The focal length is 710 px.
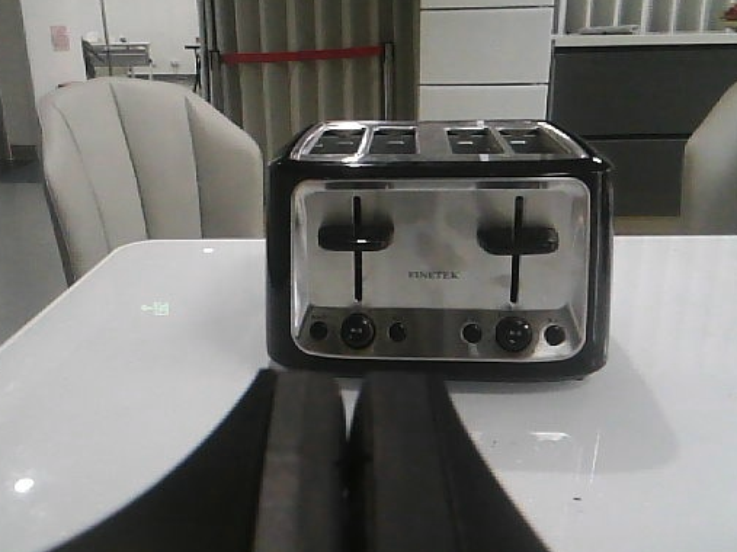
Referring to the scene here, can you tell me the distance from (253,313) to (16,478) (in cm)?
29.3

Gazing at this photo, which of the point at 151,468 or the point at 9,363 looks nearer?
the point at 151,468

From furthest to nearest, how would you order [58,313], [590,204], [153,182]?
1. [153,182]
2. [58,313]
3. [590,204]

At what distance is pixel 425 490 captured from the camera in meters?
0.085

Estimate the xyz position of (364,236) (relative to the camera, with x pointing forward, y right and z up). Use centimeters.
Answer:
(50.9, -0.3, 2.9)

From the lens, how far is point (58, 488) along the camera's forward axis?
441 millimetres

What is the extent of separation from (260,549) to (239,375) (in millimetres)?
519

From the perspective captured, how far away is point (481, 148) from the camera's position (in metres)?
0.587

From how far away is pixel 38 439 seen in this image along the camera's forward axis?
0.494 metres

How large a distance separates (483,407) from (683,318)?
27.0cm

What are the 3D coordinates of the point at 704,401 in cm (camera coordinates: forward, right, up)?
(53.6, 24.6, -9.2)

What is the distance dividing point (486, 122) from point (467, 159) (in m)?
0.202

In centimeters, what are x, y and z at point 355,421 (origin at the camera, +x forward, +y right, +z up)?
(10.6, -0.2, -2.2)

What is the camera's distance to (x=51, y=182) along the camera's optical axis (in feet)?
4.587

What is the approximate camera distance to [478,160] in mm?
505

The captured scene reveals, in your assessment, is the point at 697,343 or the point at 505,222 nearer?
the point at 505,222

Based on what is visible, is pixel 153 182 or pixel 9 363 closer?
pixel 9 363

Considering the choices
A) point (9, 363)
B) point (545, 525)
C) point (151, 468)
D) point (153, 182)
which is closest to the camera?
point (545, 525)

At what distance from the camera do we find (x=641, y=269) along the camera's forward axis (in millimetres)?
815

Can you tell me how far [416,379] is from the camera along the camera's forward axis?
4.47 inches

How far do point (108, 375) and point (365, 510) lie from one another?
54.6 cm

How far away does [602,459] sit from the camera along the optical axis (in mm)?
466

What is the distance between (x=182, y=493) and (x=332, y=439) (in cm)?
2.4
